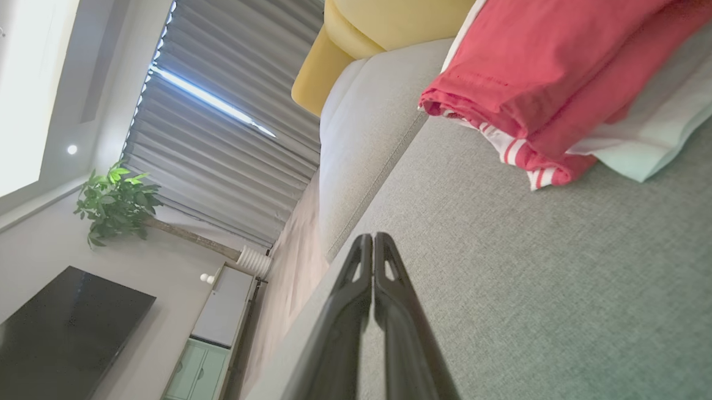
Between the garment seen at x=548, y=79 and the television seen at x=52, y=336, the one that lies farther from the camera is the television.
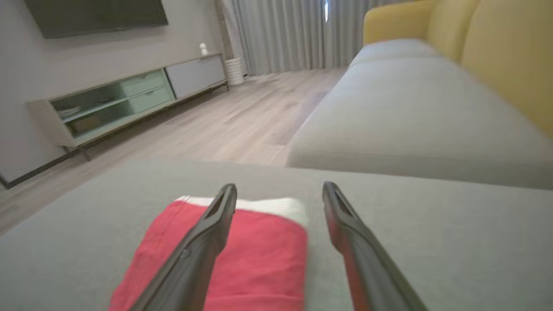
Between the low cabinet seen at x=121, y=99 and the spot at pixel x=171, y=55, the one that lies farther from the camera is the spot at pixel x=171, y=55.
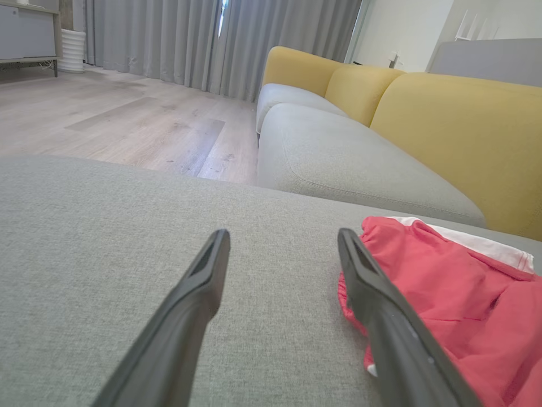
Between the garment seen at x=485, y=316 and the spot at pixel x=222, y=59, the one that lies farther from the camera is the spot at pixel x=222, y=59.
